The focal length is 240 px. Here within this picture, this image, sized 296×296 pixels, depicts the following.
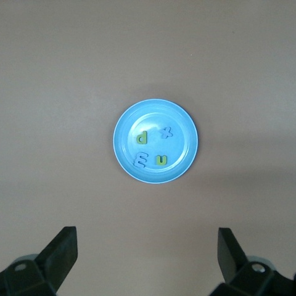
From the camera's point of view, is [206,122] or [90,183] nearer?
[206,122]

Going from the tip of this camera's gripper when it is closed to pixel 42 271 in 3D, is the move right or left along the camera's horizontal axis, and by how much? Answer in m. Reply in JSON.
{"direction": "left", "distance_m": 0.049}

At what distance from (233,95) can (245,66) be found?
0.073m

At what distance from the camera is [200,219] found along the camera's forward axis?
0.597m

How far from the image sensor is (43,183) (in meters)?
0.626

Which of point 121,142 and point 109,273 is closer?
point 121,142

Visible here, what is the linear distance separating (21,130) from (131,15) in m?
0.391

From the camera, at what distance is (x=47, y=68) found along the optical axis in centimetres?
59.7

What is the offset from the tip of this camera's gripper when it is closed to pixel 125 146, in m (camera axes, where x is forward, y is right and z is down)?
(0.424, -0.054, -0.069)

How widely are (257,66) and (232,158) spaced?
22.6 centimetres

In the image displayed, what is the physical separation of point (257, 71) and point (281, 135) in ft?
0.535

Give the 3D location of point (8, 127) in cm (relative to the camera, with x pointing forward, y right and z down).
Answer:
(62.0, -34.9, -5.0)

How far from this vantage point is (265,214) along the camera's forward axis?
0.581 meters

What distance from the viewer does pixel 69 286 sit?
0.650 m

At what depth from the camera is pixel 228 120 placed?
56.9 centimetres

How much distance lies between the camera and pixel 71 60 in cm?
59.0

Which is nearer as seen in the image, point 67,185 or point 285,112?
point 285,112

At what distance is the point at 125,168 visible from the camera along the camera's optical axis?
0.578m

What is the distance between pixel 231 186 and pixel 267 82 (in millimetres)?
265

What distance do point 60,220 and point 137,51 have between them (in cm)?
47.1

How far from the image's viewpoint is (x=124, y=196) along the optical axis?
610 millimetres

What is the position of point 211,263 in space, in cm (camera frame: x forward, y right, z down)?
(60.6, 16.6, 29.9)

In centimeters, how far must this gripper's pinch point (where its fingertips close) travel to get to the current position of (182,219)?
46.2

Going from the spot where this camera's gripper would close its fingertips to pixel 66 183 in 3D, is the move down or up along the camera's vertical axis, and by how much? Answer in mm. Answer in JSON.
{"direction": "down", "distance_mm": 28}

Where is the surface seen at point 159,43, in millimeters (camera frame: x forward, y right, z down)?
(567, 29, -247)
